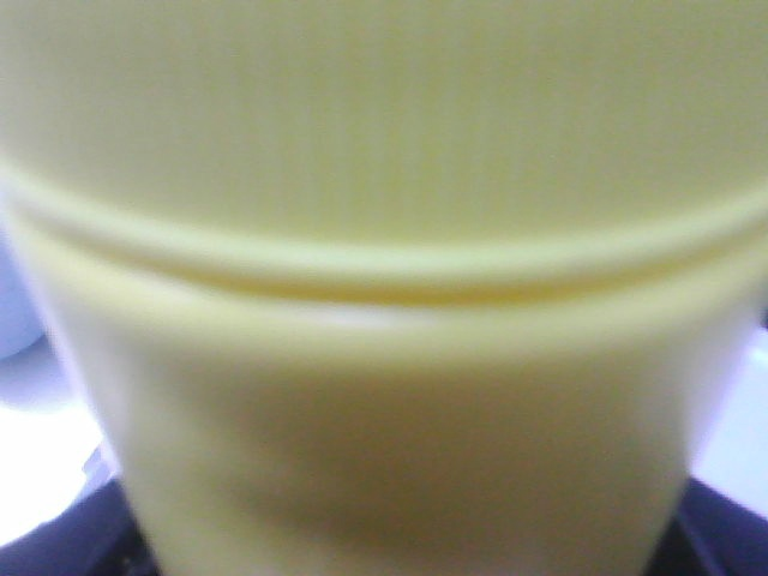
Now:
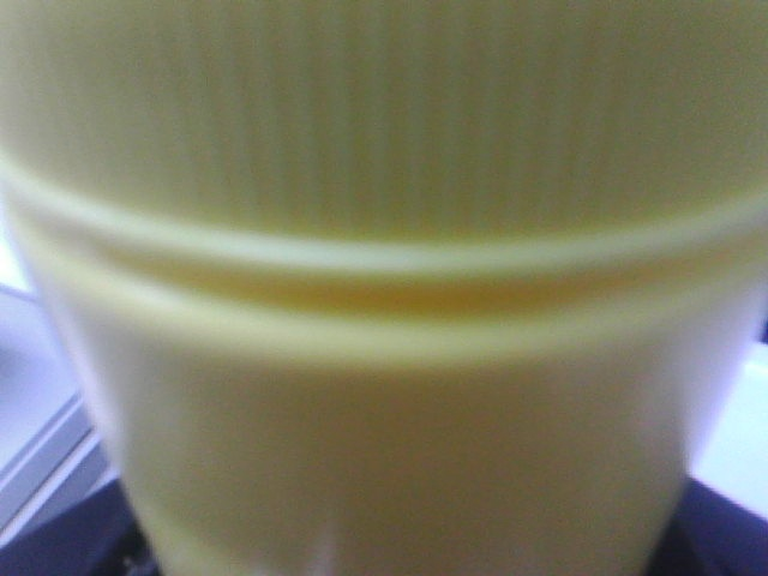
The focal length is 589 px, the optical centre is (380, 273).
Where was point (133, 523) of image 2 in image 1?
on the gripper
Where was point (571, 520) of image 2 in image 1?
on the gripper
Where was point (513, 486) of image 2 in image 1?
on the gripper
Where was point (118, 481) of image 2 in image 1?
on the gripper
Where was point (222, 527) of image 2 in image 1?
on the gripper
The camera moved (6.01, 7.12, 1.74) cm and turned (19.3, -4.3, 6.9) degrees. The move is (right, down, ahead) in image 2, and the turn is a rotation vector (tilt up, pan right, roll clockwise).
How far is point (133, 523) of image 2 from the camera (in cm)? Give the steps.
Same point in image 1: it moves with the camera, so can't triangulate
Depth by eye ≈ 6.9 cm
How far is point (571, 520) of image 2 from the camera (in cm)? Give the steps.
Same point in image 1: it moves with the camera, so can't triangulate
Depth by eye ≈ 7.0 cm
